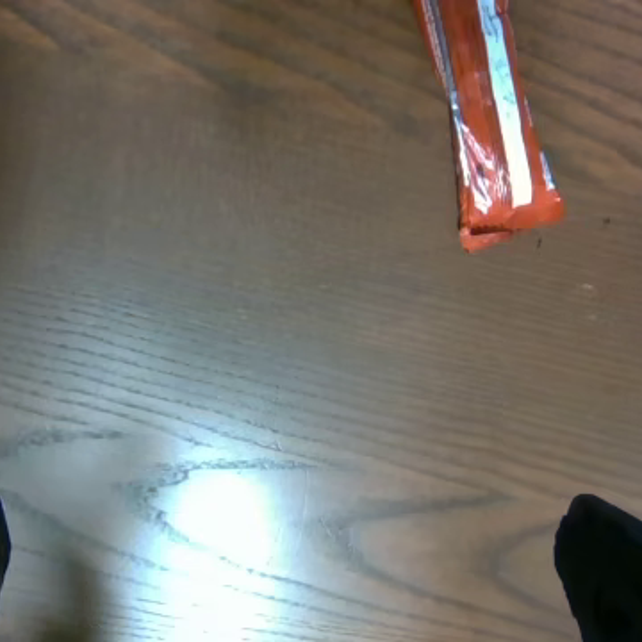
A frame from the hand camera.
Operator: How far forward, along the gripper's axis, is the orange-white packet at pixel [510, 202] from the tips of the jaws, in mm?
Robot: 205 mm
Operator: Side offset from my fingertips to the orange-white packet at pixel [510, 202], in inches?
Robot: right 4.4 in
